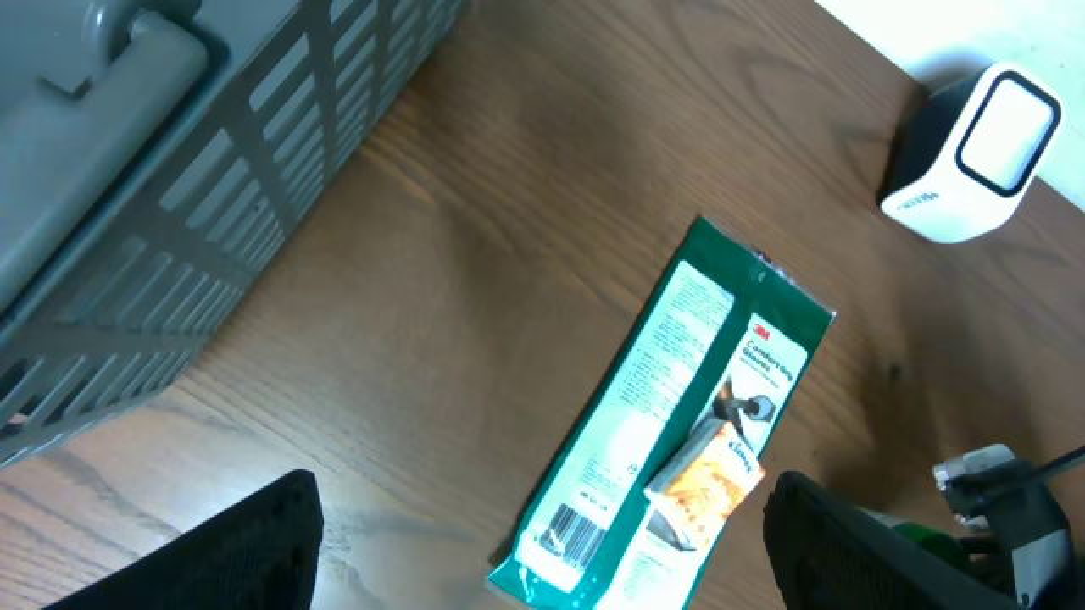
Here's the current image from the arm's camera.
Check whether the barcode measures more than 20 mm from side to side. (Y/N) Y
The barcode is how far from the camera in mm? ~360 mm
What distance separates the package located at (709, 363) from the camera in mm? ~405 mm
